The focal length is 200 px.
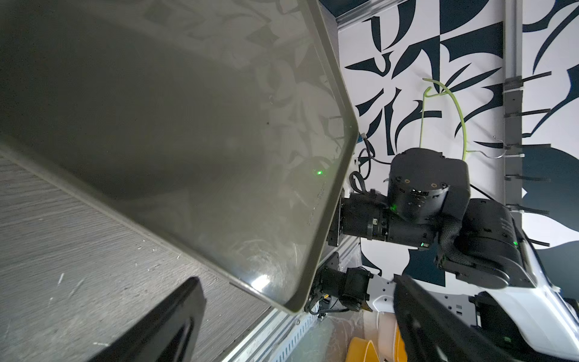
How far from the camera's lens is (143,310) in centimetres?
24.8

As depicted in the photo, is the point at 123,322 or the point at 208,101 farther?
the point at 123,322

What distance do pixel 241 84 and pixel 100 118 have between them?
6.6 cm

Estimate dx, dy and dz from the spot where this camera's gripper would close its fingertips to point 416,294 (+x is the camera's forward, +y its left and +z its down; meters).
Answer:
(-0.015, -0.048, -0.006)

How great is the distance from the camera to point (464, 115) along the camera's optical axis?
1.951 feet

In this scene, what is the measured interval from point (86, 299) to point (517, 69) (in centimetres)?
91.0

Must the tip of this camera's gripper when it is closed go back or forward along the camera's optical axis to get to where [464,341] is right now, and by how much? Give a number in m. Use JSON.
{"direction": "back", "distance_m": 0.036}

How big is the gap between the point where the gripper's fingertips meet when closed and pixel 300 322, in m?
0.495

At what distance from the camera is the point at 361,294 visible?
1.564 feet

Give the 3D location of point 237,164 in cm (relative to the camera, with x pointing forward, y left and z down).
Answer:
(11.3, 3.2, -0.5)

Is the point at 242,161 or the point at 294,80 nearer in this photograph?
the point at 242,161

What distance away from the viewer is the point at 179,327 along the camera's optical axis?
0.079 meters

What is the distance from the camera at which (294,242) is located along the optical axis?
152 millimetres

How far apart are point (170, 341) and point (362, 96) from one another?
814 millimetres

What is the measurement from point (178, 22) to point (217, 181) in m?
0.069

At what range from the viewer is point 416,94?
658mm

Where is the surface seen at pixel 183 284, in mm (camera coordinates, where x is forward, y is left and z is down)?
(86, 47, 44)

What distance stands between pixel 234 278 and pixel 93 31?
0.108 m

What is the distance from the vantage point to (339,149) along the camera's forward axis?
0.710 feet

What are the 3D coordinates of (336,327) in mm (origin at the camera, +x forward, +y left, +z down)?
(649, -134, 461)

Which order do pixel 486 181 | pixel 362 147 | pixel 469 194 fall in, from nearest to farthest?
pixel 469 194 → pixel 486 181 → pixel 362 147

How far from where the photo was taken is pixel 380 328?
81.2 cm

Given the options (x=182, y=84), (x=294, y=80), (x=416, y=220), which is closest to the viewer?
(x=182, y=84)

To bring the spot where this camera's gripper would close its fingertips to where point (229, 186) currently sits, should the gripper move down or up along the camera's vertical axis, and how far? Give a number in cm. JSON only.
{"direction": "up", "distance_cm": 4.4}

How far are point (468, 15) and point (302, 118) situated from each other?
2.390ft

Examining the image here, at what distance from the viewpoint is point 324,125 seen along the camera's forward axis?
18.7cm

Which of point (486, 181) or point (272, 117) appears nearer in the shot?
point (272, 117)
